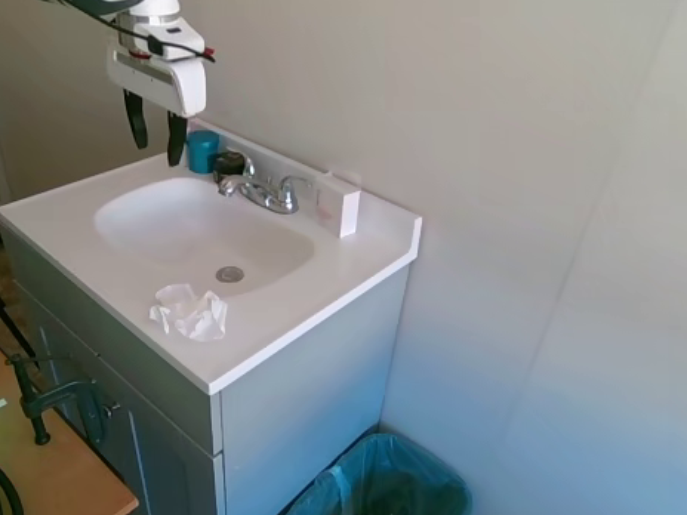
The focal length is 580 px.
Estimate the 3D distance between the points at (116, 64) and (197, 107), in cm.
17.0
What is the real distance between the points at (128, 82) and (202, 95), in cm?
14.2
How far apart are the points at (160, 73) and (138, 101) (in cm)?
10.6
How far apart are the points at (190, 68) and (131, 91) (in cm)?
15.2
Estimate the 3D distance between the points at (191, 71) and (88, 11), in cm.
14.7
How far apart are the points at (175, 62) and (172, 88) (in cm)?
4.1
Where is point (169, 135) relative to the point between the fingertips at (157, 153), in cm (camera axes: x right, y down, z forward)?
3.2, -1.4, -6.0
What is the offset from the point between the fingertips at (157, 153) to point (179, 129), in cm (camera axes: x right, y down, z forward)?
4.8, -2.2, -6.3
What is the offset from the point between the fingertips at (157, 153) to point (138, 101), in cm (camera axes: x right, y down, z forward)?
-2.5, -7.6, -2.3
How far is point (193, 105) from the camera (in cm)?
80.8
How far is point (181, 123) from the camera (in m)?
0.86
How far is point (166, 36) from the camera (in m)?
0.77
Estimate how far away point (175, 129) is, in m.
0.86
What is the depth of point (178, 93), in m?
0.80
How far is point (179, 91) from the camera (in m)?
0.79
